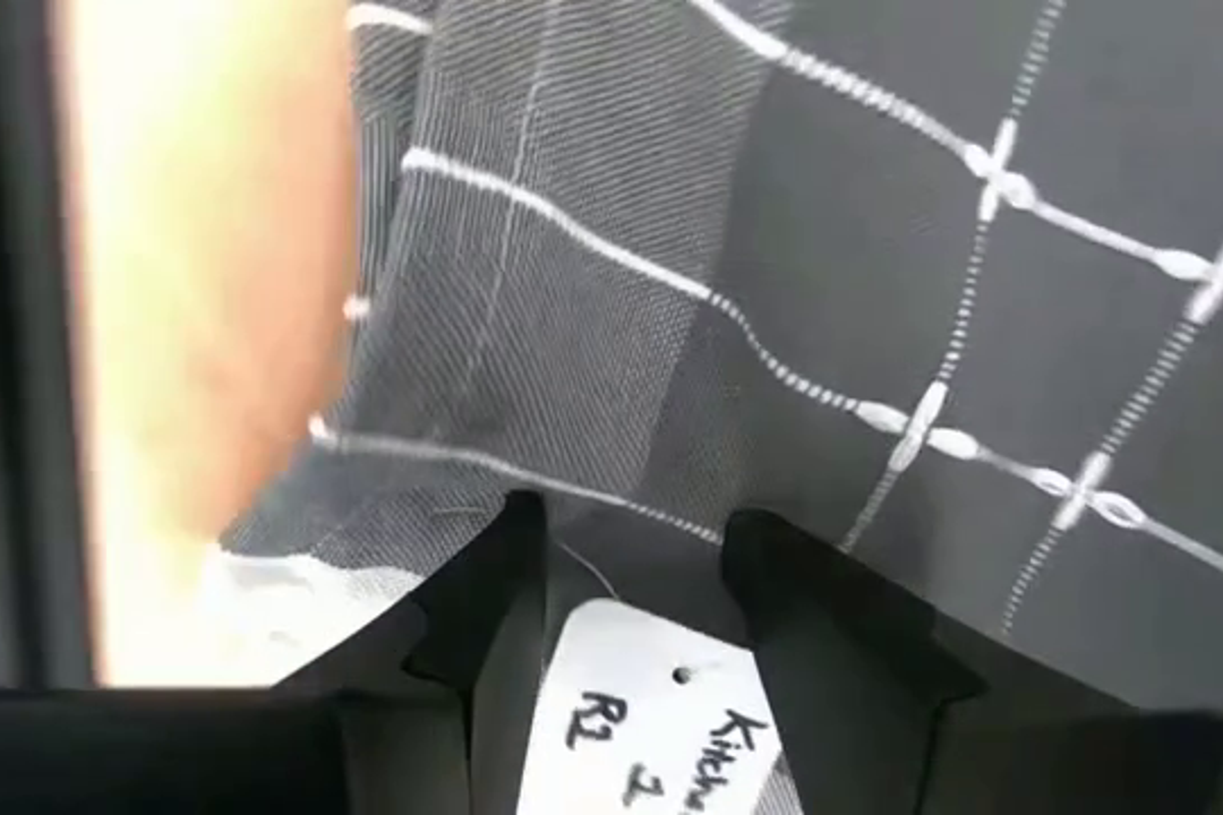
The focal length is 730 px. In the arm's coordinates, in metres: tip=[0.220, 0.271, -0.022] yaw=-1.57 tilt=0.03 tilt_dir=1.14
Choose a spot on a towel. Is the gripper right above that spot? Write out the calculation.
Towel: pixel (601, 510)
Where the gripper would land: (651, 534)
Gap right in the picture ≈ -0.008 m
Gap up in the picture ≈ 0.006 m
Picture right, in the arm's axes = (cos(yaw), sin(yaw)) = (cos(-1.57), sin(-1.57)) = (0.001, -1.000)
Picture up, in the arm's axes = (-sin(yaw), cos(yaw)) = (1.000, 0.001)
Move = gap right · picture right + gap up · picture up = -0.008 · (0.001, -1.000) + 0.006 · (1.000, 0.001) = (0.006, 0.008) m
New position = tip + move = (0.220, 0.271) + (0.006, 0.008) = (0.226, 0.279) m
Distance to move = √(0.006² + 0.008²) = 0.010 m
Lined up (within 0.02 m)? 0.010 < 0.02, so yes
